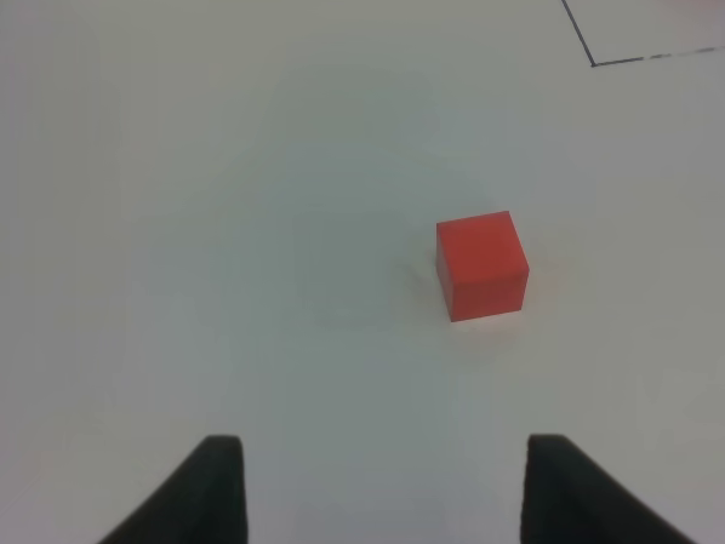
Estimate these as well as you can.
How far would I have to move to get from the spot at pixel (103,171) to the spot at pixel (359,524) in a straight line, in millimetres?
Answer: 278 mm
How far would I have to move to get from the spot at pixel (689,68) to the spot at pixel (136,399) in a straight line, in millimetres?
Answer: 413 mm
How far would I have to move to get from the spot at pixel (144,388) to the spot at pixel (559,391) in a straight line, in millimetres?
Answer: 209 mm
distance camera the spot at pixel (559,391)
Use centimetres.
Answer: 36.3 cm
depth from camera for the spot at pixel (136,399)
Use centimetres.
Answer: 37.4 cm
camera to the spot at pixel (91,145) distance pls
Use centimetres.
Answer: 48.5 cm
